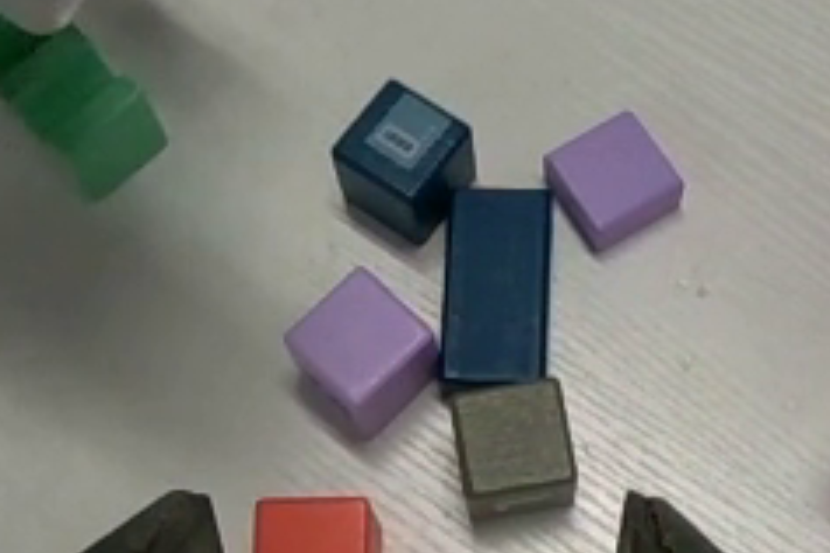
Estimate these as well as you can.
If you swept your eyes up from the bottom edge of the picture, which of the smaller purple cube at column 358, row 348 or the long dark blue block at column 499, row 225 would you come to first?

The smaller purple cube

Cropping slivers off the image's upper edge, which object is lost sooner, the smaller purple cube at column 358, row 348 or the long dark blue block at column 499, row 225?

The long dark blue block

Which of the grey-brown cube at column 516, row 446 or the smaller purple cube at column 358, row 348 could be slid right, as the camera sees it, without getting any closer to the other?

The grey-brown cube

